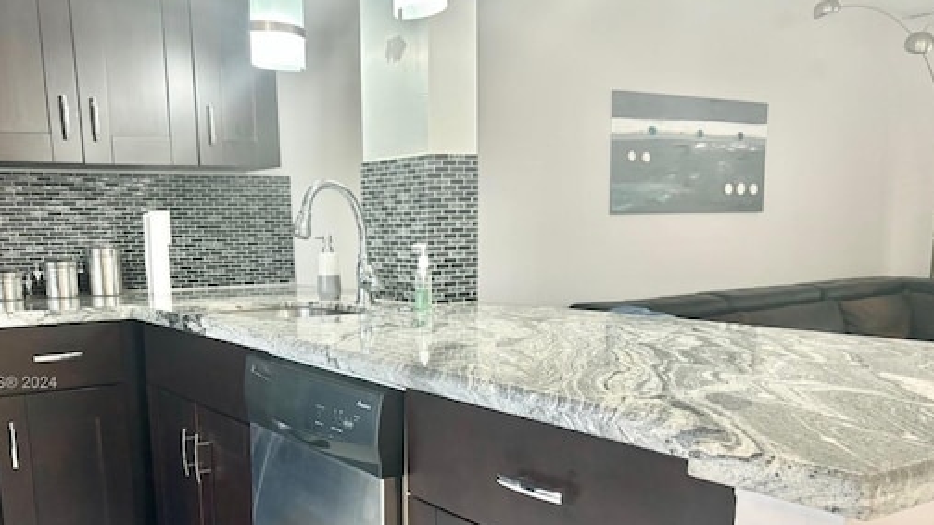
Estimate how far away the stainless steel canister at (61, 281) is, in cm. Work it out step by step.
Edges: (61, 259), (61, 299)
Physical span ≈ 13.2 cm
Apparent span = 299 - 259 = 40 px
Focal length ≈ 890 px
Depth = focal length * physical span / apparent span = 890 * 13.2 / 40 = 293.7 cm
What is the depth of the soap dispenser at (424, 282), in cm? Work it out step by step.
Edges: (423, 242), (423, 313)
Physical span ≈ 19.1 cm
Apparent span = 313 - 242 = 71 px
Depth = focal length * physical span / apparent span = 890 * 19.1 / 71 = 239.4 cm
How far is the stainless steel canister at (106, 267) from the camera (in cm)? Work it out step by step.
Edges: (102, 244), (106, 297)
Physical span ≈ 18.2 cm
Apparent span = sqrt((106 - 102)^2 + (297 - 244)^2) = 53 px
Depth = focal length * physical span / apparent span = 890 * 18.2 / 53 = 305.6 cm
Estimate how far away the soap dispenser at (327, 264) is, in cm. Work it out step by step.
Edges: (329, 235), (329, 302)
Physical span ≈ 20.9 cm
Apparent span = 302 - 235 = 67 px
Depth = focal length * physical span / apparent span = 890 * 20.9 / 67 = 277.6 cm
